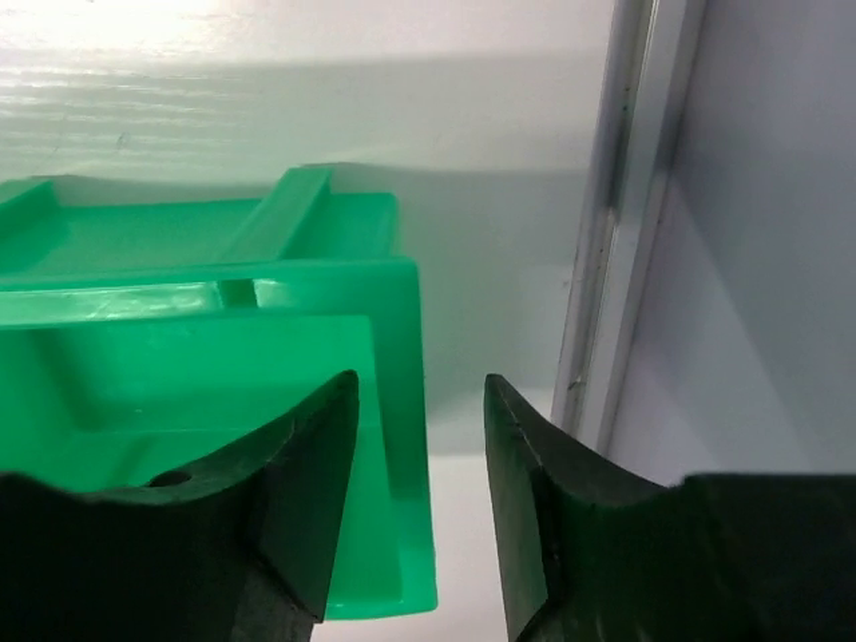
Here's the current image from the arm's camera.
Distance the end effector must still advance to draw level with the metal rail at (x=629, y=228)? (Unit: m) 0.070 m more.
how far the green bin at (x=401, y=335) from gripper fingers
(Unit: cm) Roughly 4.5 cm.
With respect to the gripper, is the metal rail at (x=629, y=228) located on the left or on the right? Right, I think.
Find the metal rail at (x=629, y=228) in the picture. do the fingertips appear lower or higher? The fingertips are lower in the picture.
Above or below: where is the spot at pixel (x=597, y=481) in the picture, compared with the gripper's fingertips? The spot at pixel (x=597, y=481) appears below the gripper's fingertips in the picture.
